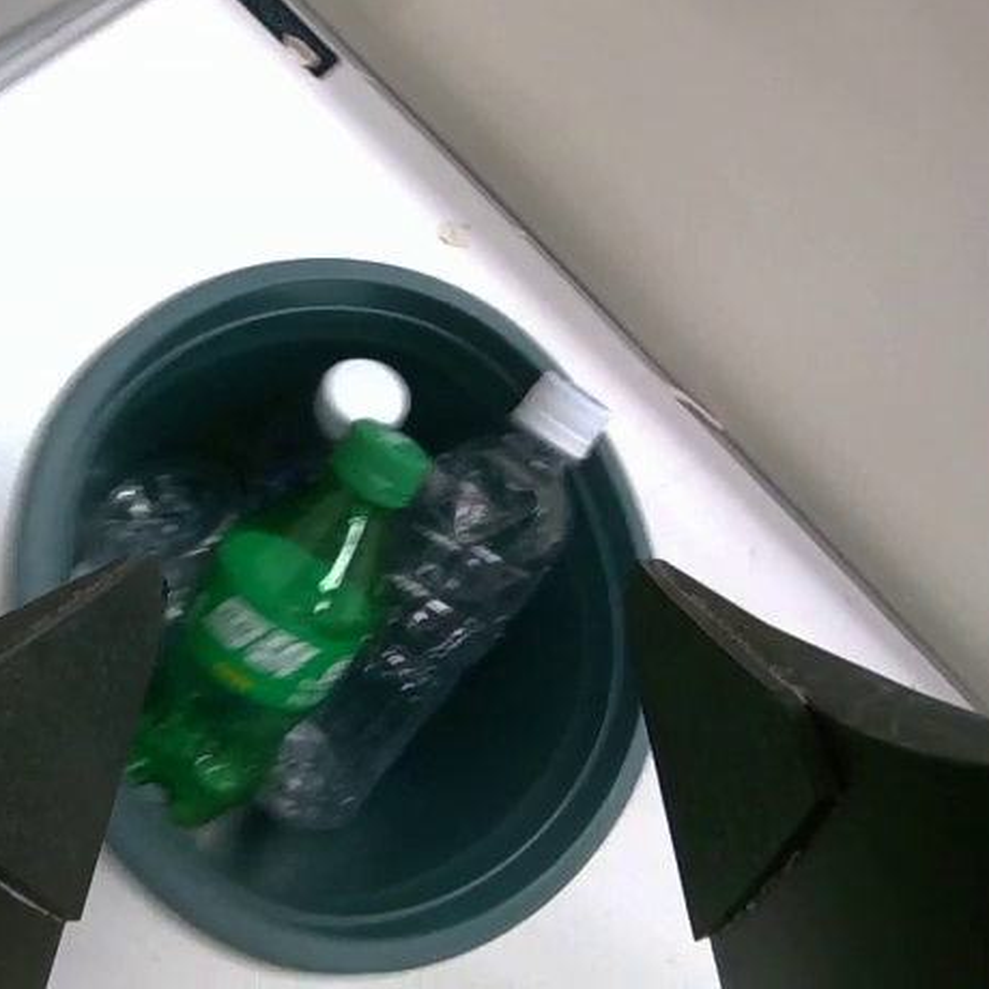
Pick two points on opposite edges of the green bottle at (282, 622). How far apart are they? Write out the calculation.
Physical size ≈ 5.7 cm
Edge pixels: (211, 571), (345, 668)
Apparent size = √((345 - 211)² + (668 - 571)²) = 165 px
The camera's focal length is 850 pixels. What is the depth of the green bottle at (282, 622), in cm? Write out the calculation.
Distance = focal length × physical size / apparent size = 850 × 5.7 / 165 = 29.4 cm
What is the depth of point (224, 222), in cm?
56.7
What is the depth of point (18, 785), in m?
0.099
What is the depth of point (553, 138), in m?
0.649
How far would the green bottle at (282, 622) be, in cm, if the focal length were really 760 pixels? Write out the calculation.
Distance = focal length × physical size / apparent size = 760 × 5.7 / 165 = 26.3 cm
